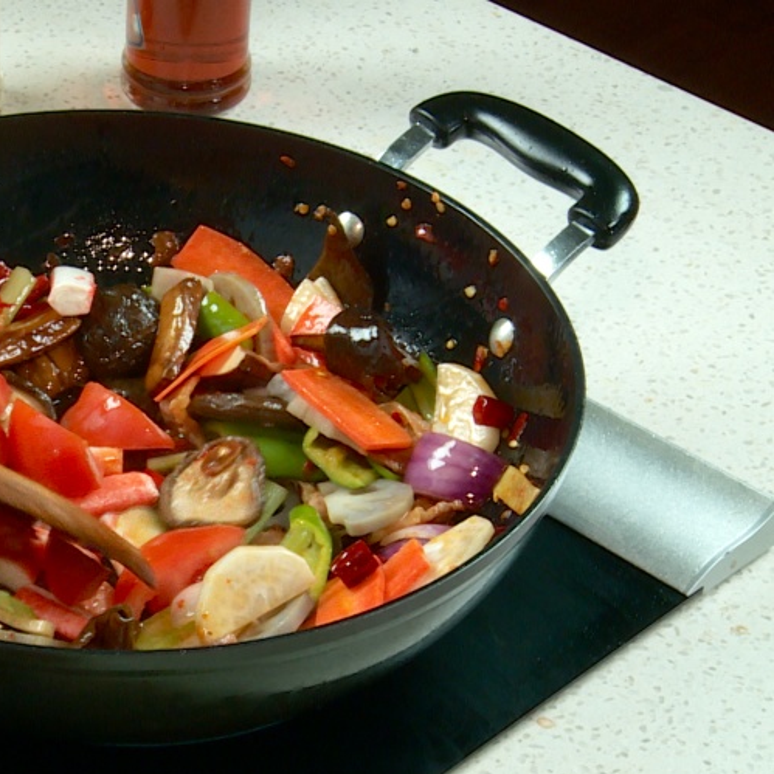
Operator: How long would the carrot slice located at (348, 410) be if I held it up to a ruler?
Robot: About 5.4 centimetres
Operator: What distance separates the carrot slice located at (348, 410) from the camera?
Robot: About 78.6 centimetres
